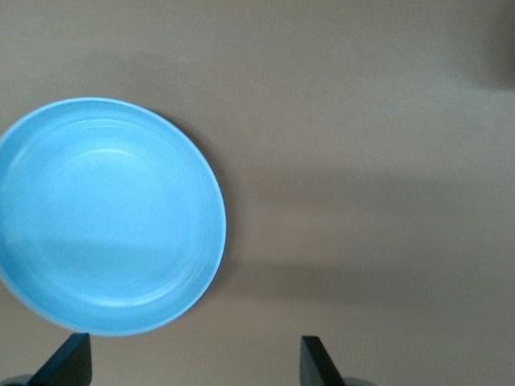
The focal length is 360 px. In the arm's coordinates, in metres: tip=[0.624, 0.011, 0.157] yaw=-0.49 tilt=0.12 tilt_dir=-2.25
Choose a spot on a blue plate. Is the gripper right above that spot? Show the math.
Blue plate: at (102, 217)
Spot straight below the gripper: (211, 247)
Error right in the image ~ -0.093 m
Error up in the image ~ 0.024 m
Image right, in the arm's axes = (cos(yaw), sin(yaw)) = (cos(-0.49), sin(-0.49)) = (0.882, -0.471)
Image up, in the arm's axes = (-sin(yaw), cos(yaw)) = (0.471, 0.882)
Move = error right * image right + error up * image up = -0.093 * (0.882, -0.471) + 0.024 * (0.471, 0.882) = (-0.071, 0.065) m
Target = tip + move = (0.624, 0.011) + (-0.071, 0.065) = (0.553, 0.076) m
Length of the move = sqrt((-0.071)**2 + 0.065**2) = 0.096 m
Lined up (within 0.02 m)? 0.096 >= 0.02, so no
